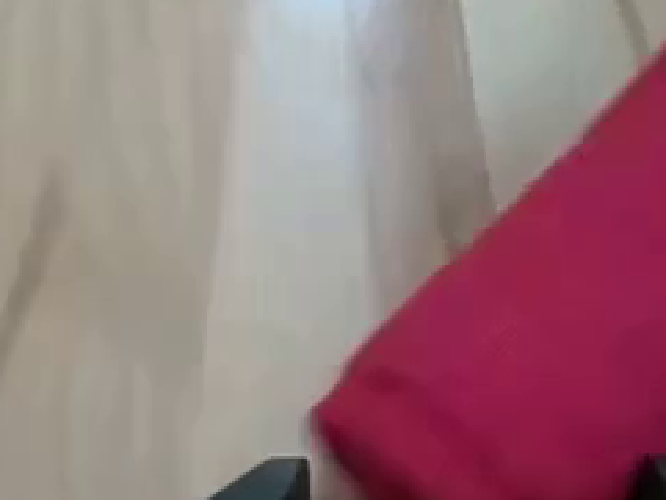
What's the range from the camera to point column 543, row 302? About 11.1 centimeters.
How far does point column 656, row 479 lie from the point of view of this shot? About 9.6 centimeters.
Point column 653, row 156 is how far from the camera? About 12.3 centimeters.
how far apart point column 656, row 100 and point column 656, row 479 About 5.9 centimeters.
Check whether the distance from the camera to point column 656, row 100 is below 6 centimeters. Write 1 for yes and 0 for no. 0
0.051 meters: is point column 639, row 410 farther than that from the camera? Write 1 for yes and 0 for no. 1
